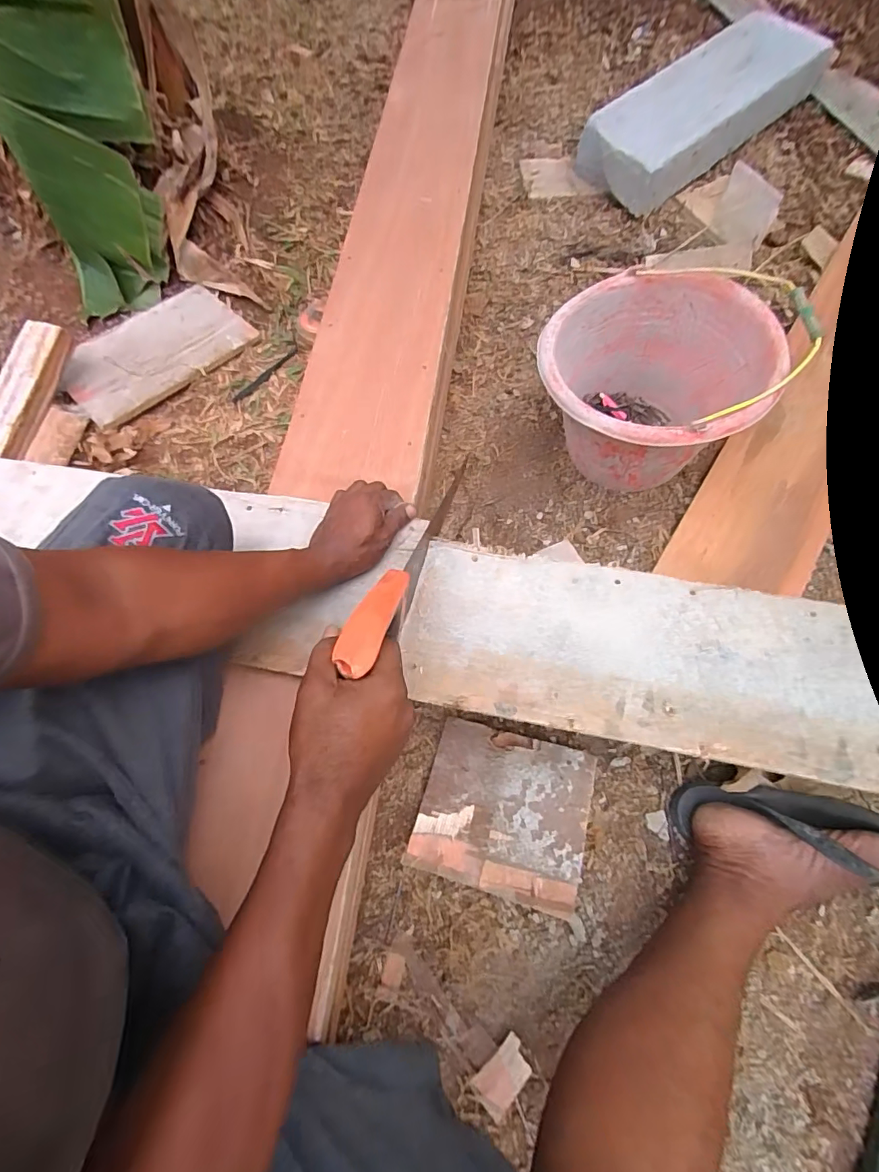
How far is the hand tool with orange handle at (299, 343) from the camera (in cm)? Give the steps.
Opposite edges: (324, 298), (238, 403)
True size ~ 23.4 cm
Apparent size = sqrt((324 - 238)**2 + (403 - 298)**2) = 136 px
Focal length ~ 500 px
Depth = focal length * true size / apparent size = 500 * 23.4 / 136 = 86.0 cm
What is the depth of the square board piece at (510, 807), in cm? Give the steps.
Opposite edges: (425, 788), (586, 838)
True size ~ 20.1 cm
Apparent size = sqrt((586 - 425)**2 + (838 - 788)**2) = 169 px
Depth = focal length * true size / apparent size = 500 * 20.1 / 169 = 59.5 cm
